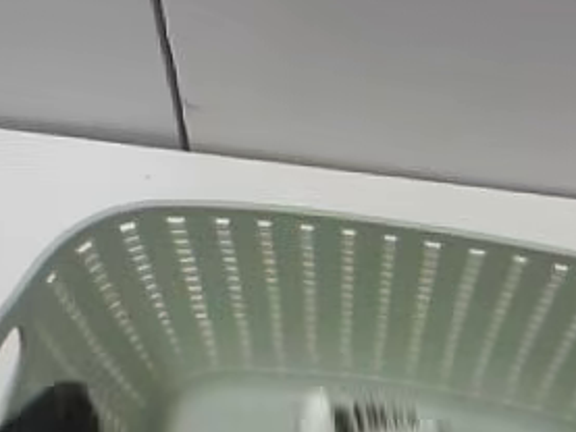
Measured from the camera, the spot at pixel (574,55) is 30.9 cm away.
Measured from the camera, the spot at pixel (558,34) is 30.2 cm away.
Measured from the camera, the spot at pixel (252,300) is 29.0 cm away.
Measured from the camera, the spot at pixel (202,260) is 28.1 cm away.
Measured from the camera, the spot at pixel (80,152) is 35.9 cm away.
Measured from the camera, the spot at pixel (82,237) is 26.3 cm away.
